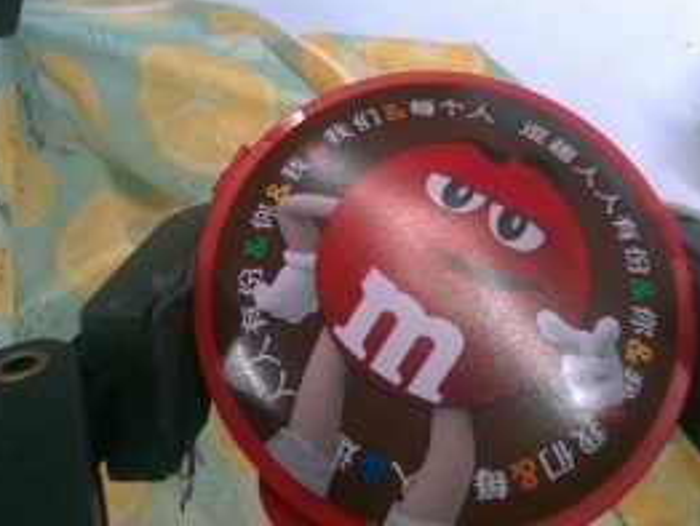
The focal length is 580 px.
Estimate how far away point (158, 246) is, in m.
0.081
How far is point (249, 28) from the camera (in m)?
0.202
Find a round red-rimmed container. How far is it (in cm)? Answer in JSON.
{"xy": [444, 313], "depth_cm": 7.3}
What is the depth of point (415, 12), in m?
0.299
